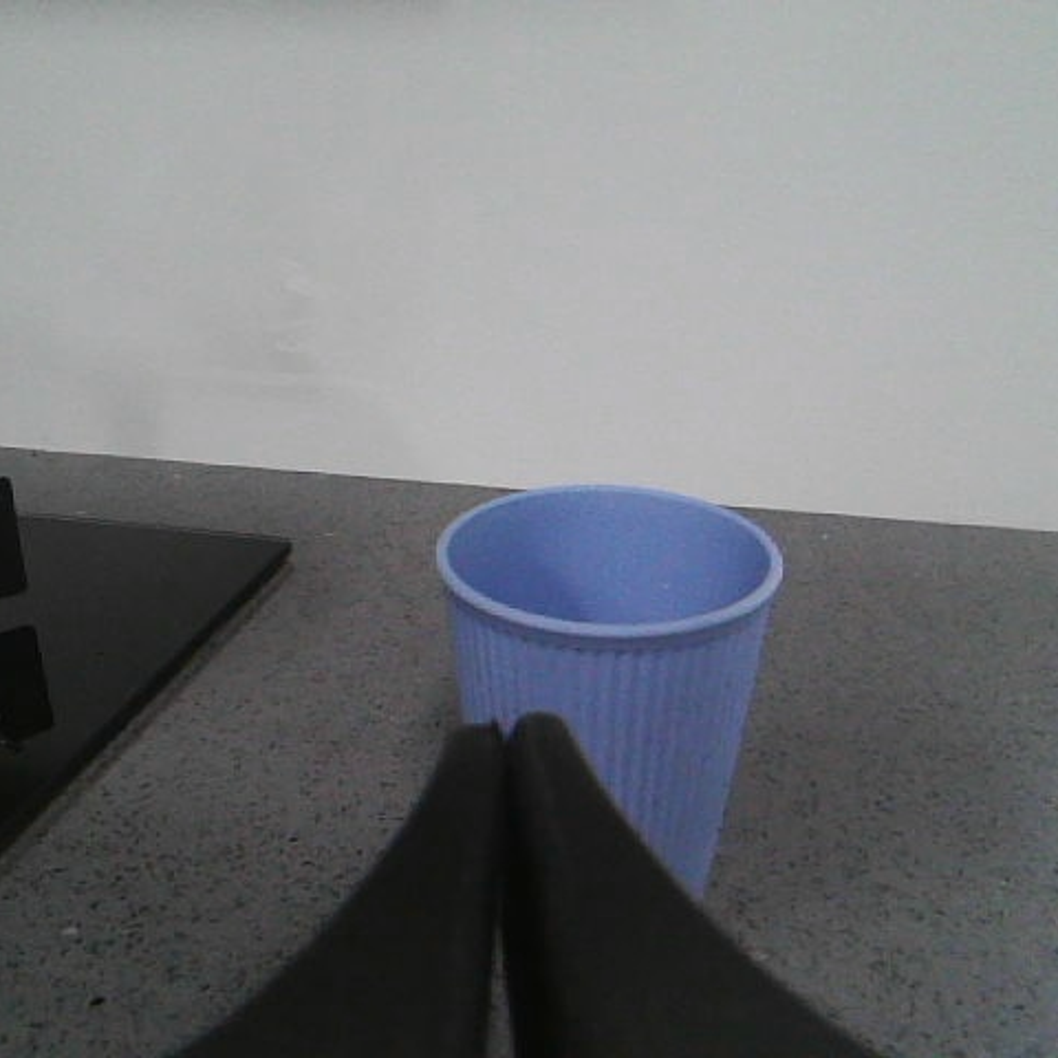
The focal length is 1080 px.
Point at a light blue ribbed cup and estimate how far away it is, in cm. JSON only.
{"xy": [609, 605], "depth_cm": 29.8}
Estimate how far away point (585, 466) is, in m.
0.576
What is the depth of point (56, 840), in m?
0.323
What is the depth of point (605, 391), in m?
0.559
